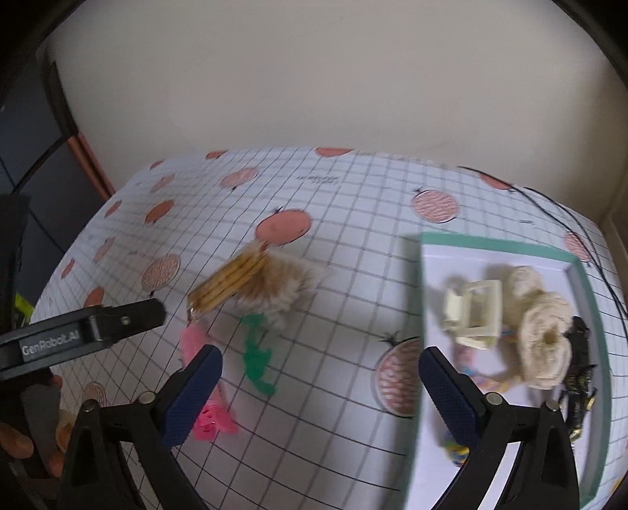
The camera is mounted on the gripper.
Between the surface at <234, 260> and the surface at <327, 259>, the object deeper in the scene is the surface at <327, 259>.
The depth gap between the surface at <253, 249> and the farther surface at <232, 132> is 11.8 inches.
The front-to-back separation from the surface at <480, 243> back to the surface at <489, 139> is 3.9 inches.
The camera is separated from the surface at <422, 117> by 13.1 inches.
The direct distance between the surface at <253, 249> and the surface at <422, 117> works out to 15.0 inches.
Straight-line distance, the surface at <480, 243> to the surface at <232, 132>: 22.7 inches.
